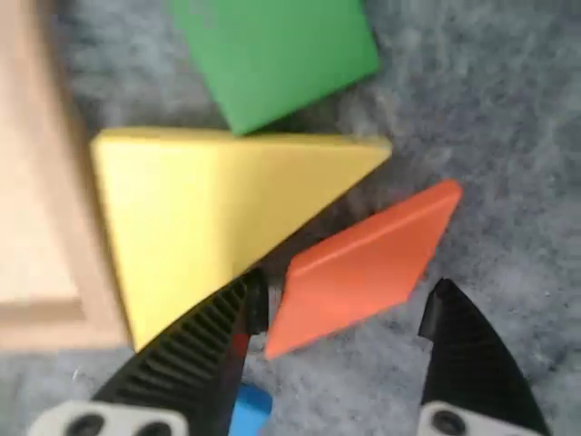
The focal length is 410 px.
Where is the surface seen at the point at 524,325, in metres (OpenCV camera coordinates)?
(0.073, 0.035, 0.134)

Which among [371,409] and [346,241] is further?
[371,409]

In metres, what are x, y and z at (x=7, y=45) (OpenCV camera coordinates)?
(-0.068, -0.041, 0.095)

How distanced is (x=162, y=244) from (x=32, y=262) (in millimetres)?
46

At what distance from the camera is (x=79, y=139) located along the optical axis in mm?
106

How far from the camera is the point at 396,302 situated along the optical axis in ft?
0.388

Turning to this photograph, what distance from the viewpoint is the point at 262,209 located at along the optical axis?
0.107 metres

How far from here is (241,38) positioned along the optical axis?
0.092 m

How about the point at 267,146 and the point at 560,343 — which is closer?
the point at 267,146

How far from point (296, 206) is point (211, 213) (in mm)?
22

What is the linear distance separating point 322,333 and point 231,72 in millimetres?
78

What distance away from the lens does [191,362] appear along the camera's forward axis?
8.8cm

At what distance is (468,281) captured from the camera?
0.417 feet

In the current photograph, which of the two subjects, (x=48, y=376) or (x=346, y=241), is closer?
(x=346, y=241)

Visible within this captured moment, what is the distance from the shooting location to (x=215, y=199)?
10.5 centimetres

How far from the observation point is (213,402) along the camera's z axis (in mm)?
81

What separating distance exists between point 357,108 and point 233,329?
64mm
